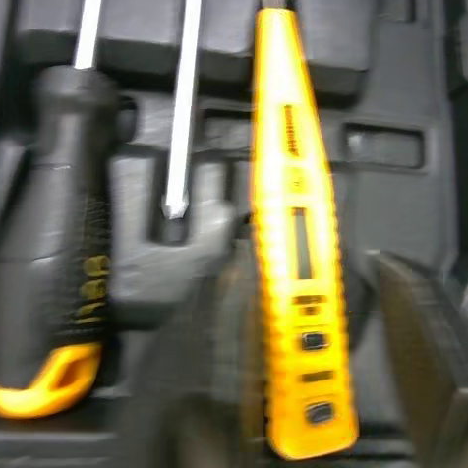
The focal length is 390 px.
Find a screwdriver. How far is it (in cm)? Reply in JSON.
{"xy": [48, 311], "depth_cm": 9.8}
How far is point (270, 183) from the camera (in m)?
0.096
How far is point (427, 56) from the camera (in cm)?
13.2
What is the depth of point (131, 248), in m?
0.103
